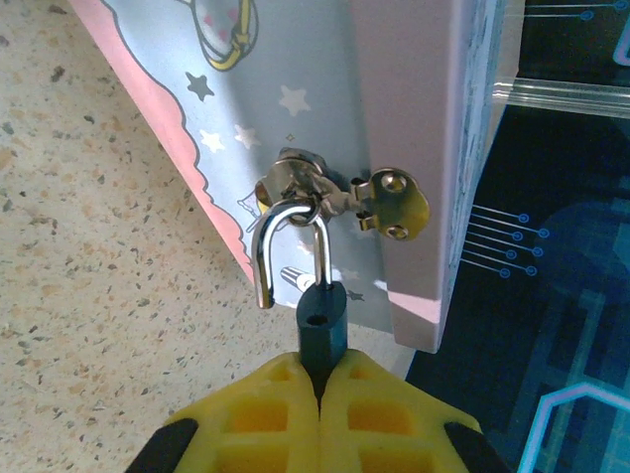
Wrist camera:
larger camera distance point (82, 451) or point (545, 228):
Point (545, 228)
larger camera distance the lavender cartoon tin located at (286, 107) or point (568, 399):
Point (568, 399)
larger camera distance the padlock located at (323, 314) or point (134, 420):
Point (134, 420)
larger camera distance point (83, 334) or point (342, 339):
Point (83, 334)
